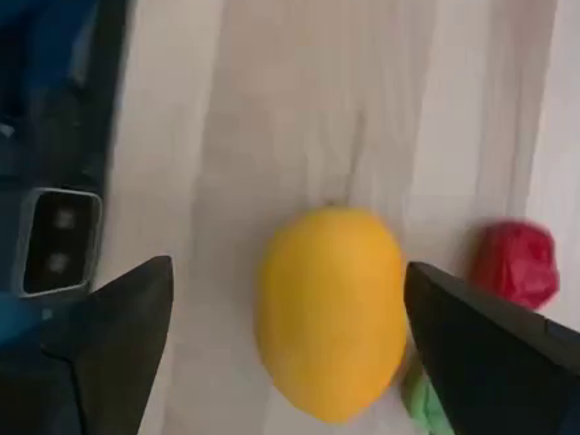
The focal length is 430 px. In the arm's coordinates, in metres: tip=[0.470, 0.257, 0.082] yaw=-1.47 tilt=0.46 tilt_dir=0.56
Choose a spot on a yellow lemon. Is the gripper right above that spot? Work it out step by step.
Yellow lemon: pixel (329, 333)
Where the gripper would land: (309, 262)
Offset right in the picture ≈ 0.007 m
Offset up in the picture ≈ -0.024 m
Picture right, in the arm's axes = (cos(yaw), sin(yaw)) = (cos(-1.47), sin(-1.47)) = (0.101, -0.995)
Picture up, in the arm's axes = (-sin(yaw), cos(yaw)) = (0.995, 0.101)
Move = offset right · picture right + offset up · picture up = 0.007 · (0.101, -0.995) + (-0.024) · (0.995, 0.101) = (-0.023, -0.009) m
Target = tip + move = (0.470, 0.257) + (-0.023, -0.009) = (0.447, 0.248) m
Distance to move = √((-0.023)² + (-0.009)²) = 0.025 m
Lined up (within 0.02 m)? 0.025 ≥ 0.02, so no
